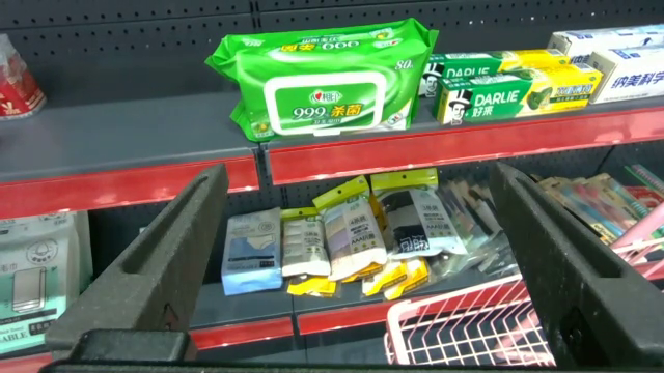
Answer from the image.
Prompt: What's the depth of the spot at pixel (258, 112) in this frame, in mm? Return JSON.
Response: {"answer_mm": 344}

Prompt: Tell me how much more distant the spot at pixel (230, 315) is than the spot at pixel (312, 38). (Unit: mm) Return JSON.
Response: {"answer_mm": 337}

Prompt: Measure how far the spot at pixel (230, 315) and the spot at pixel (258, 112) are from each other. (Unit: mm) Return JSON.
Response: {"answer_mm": 486}

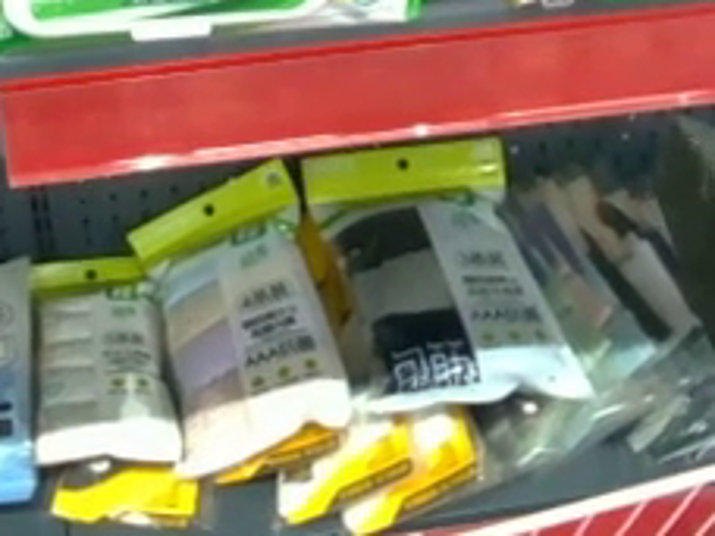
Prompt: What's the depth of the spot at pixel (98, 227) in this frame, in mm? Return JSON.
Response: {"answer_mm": 796}

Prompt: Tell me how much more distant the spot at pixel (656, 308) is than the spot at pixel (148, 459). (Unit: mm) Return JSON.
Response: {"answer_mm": 141}

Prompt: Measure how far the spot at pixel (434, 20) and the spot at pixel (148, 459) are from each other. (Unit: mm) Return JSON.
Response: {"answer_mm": 422}

